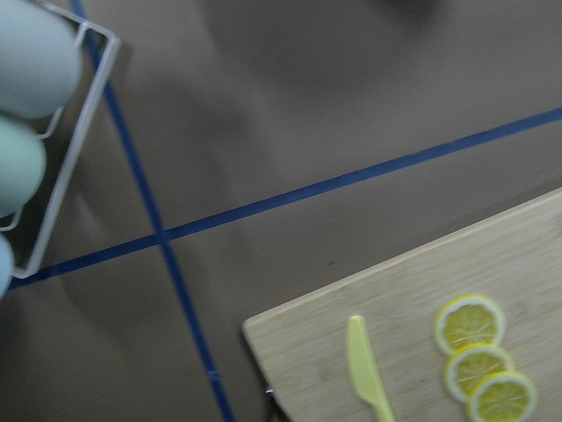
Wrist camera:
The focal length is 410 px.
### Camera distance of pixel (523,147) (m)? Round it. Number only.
0.35

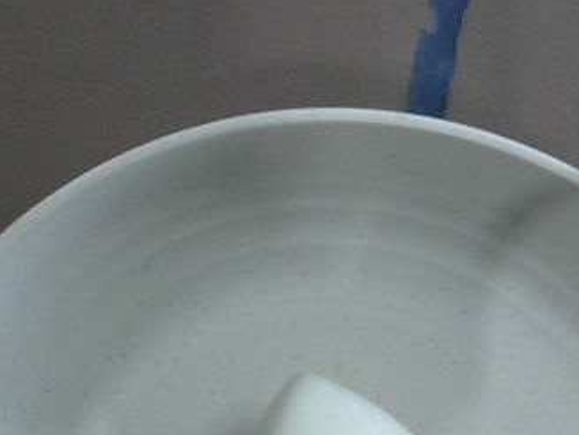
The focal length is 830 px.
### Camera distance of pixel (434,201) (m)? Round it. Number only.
0.18

